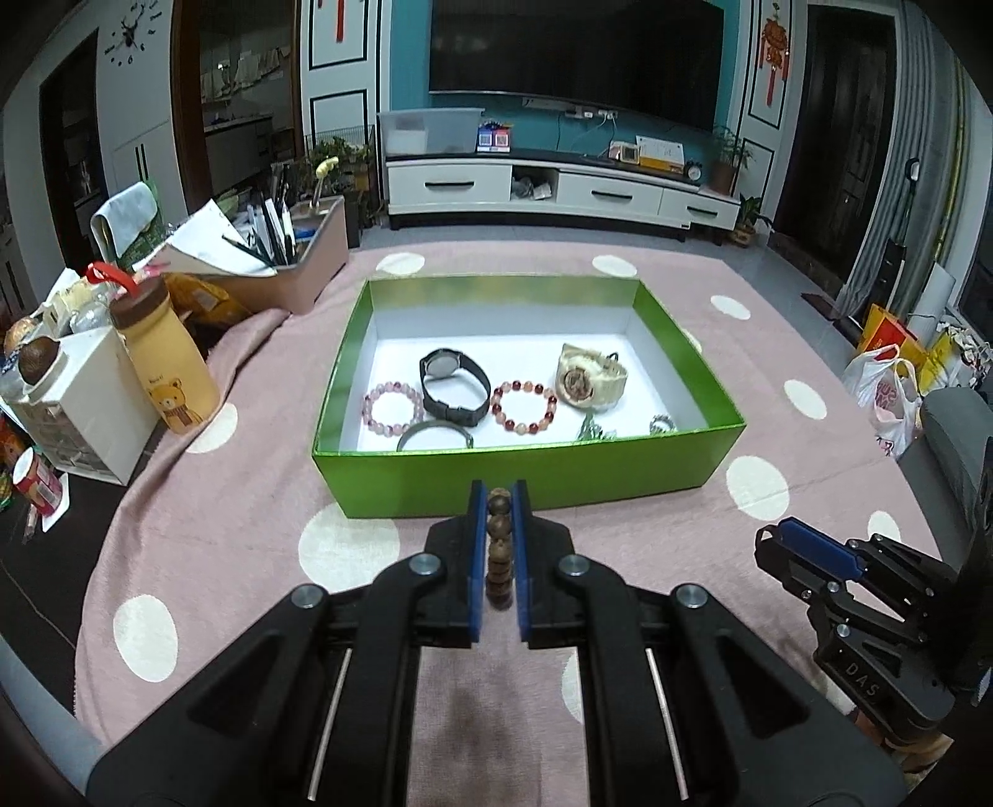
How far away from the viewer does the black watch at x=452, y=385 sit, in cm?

33.9

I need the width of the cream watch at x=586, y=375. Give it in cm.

6.2

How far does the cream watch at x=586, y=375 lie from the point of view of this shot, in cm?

30.4

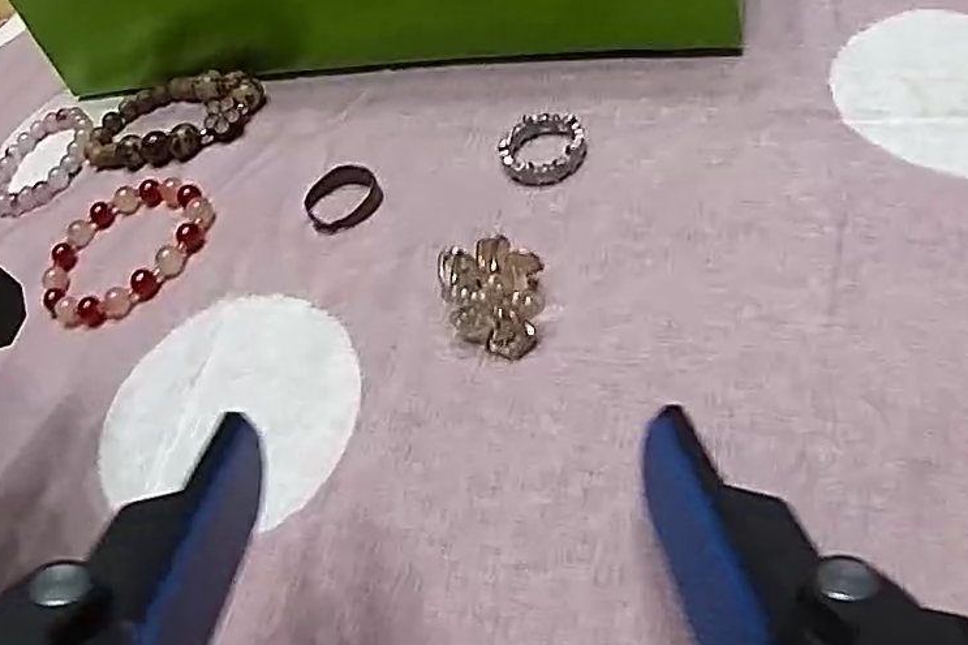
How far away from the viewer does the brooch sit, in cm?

16.4

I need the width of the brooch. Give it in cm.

2.2

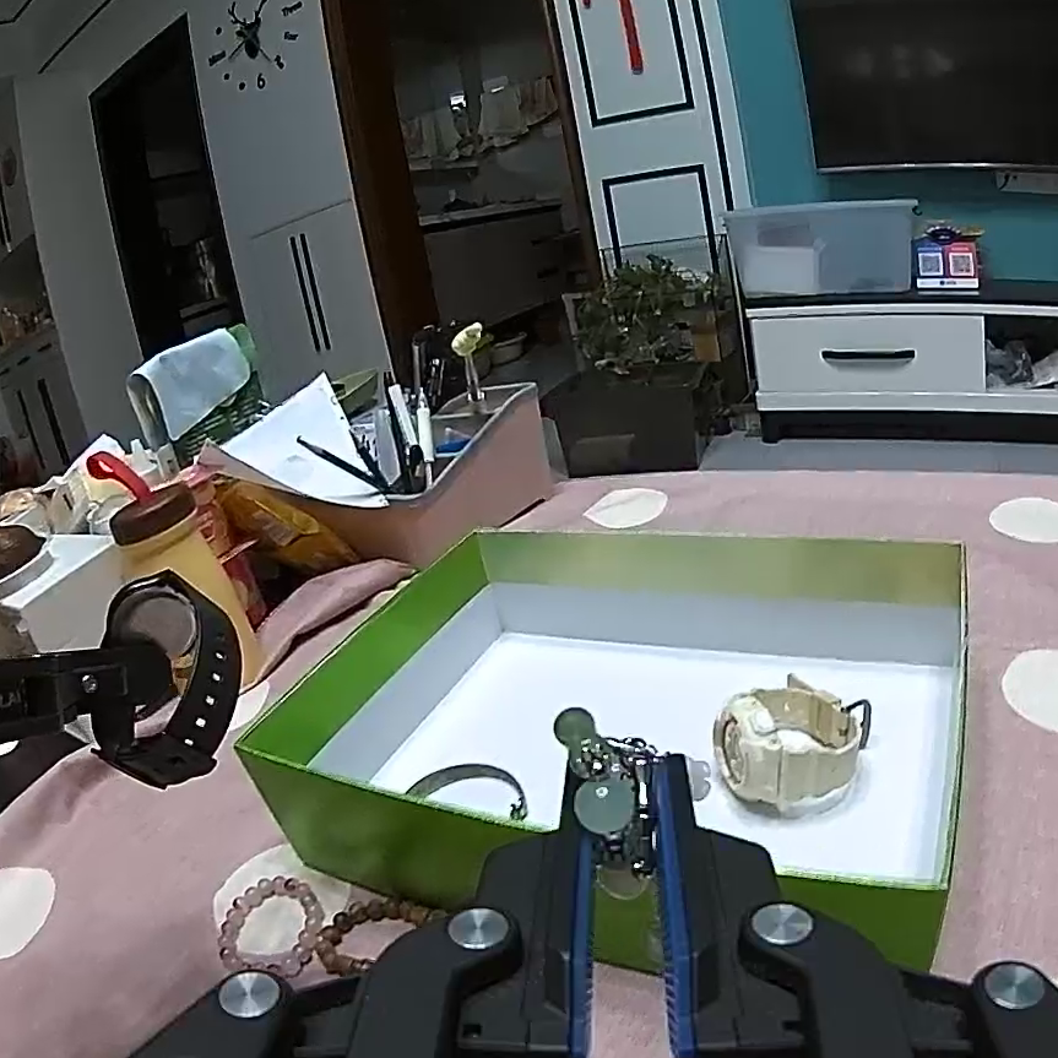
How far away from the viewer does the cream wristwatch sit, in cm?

28.9

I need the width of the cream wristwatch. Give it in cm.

6.4

